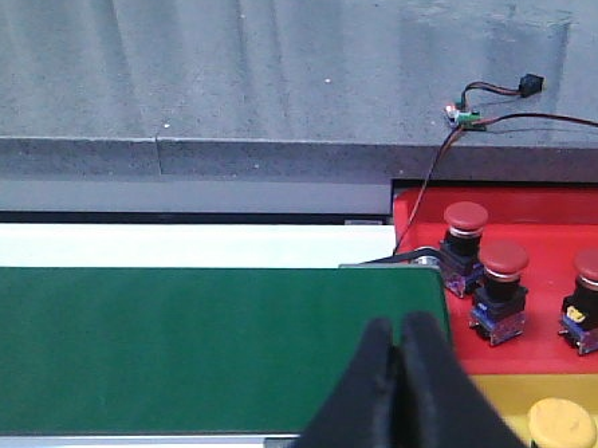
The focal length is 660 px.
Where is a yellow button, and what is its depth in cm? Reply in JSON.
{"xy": [562, 427], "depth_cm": 36.2}
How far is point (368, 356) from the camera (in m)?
0.10
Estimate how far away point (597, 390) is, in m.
0.46
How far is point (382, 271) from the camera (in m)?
0.49
